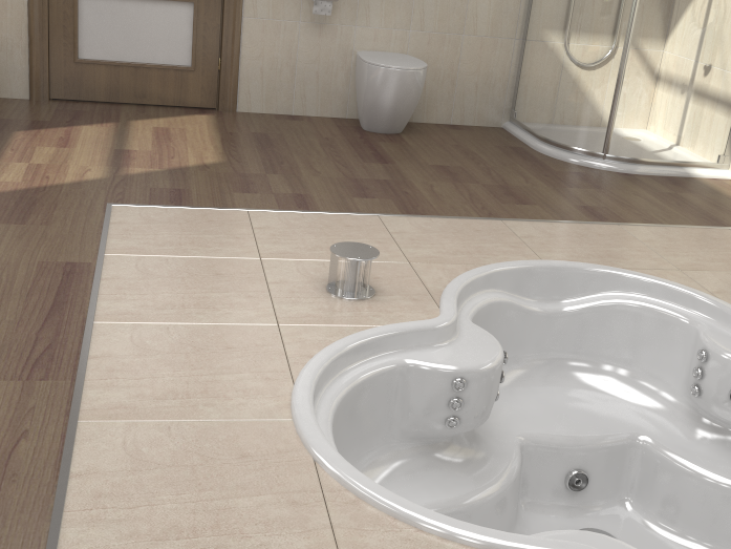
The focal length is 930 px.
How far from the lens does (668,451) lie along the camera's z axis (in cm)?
294

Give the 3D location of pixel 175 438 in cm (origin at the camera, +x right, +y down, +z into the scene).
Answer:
(-40, 35, 197)

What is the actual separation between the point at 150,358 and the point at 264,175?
174cm

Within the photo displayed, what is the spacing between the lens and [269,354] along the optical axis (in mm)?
2381

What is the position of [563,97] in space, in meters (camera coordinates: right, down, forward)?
(1.00, -0.90, 4.72)

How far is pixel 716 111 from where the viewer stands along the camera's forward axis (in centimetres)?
462

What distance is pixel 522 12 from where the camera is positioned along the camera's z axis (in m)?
5.12

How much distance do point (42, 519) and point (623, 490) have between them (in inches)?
78.3

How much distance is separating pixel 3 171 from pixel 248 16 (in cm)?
176

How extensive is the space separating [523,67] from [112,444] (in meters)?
3.82

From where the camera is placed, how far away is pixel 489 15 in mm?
5086

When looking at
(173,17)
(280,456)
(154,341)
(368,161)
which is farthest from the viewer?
(173,17)

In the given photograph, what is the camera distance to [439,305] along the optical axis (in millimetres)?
2777

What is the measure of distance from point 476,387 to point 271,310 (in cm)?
61

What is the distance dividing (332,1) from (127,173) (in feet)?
5.74

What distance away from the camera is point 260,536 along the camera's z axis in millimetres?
1699

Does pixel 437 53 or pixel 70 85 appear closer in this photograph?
pixel 70 85

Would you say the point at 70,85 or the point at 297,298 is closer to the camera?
the point at 297,298

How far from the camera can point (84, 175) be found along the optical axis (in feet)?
11.9

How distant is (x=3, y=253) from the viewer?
2812mm

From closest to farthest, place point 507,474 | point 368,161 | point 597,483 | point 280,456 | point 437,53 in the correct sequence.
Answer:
point 280,456 < point 507,474 < point 597,483 < point 368,161 < point 437,53

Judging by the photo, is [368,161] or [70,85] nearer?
[368,161]

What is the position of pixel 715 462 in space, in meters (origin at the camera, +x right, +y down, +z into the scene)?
(1.08, 0.58, 2.90)
